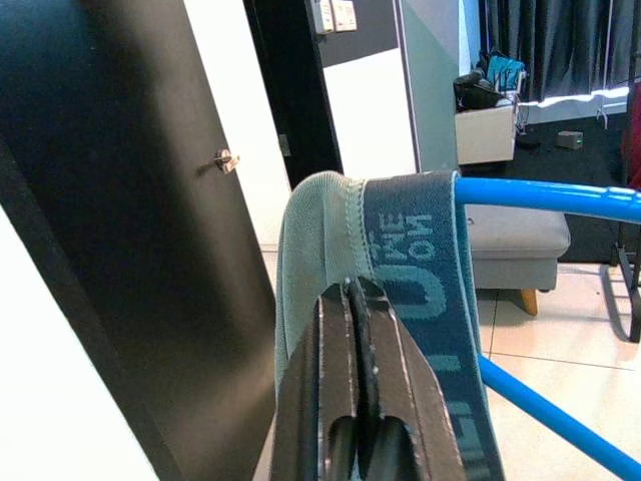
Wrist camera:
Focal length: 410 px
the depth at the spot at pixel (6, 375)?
0.447 m
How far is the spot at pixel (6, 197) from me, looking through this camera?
0.477 m
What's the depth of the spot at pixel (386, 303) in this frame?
0.093 m
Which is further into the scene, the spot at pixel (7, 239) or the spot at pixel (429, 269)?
The spot at pixel (7, 239)
